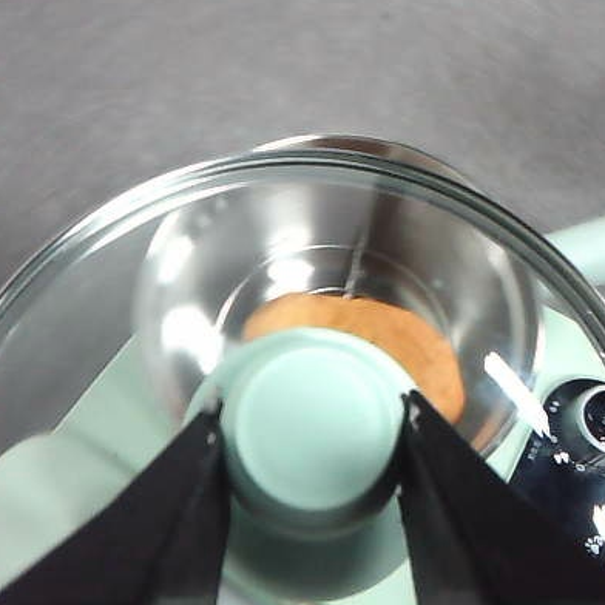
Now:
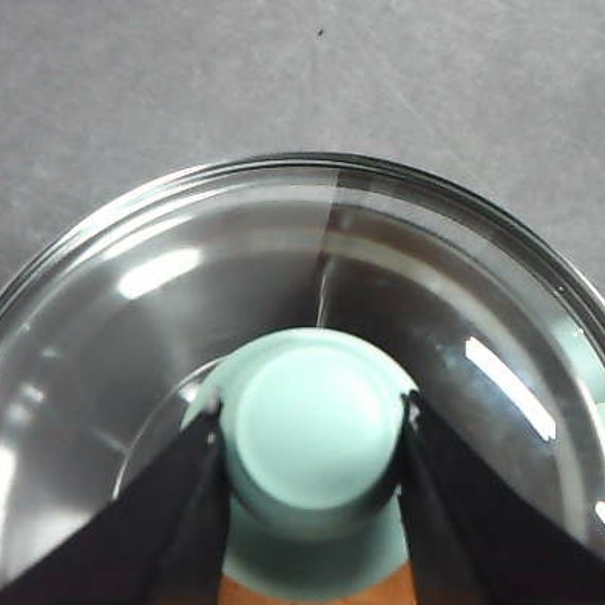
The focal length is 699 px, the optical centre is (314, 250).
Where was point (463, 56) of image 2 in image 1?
[502, 48]
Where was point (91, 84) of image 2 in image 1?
[199, 40]
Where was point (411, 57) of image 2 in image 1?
[458, 45]
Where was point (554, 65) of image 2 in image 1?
[576, 63]
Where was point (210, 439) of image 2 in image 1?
on the gripper
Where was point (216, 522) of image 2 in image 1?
on the gripper
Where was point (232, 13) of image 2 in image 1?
out of view
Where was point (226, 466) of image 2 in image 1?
on the gripper
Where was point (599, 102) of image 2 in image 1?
out of view
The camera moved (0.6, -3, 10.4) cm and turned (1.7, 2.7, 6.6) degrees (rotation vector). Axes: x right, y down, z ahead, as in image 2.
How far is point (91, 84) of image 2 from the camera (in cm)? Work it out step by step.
Same point in image 1: (199, 40)
Lens distortion: small
Without the rotation = (199, 40) rotated by (-1.7, -2.7, -6.6) degrees = (144, 77)
Disparity in x = 144 - 91 = 53 px
Pixels from centre = 144 - 314 = -170 px
Depth = (focal length · move right - pixels from centre · move ahead) / disparity = (699 · 0.6 - (-170) · 10.4) / 53 = (419.4 - (-1768)) / 53 = 2187.4 / 53 = 41.3 cm
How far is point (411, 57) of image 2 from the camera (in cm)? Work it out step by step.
Same point in image 1: (458, 45)
Lens distortion: small
Without the rotation = (458, 45) rotated by (-1.7, -2.7, -6.6) degrees = (400, 56)
Disparity in x = 400 - 411 = -11 px
Pixels from centre = 400 - 314 = 86 px
Depth = (focal length · move right - pixels from centre · move ahead) / disparity = (699 · 0.6 - 86 · 10.4) / (-11) = (419.4 - 894.4) / (-11) = -475 / (-11) = 43.2 cm
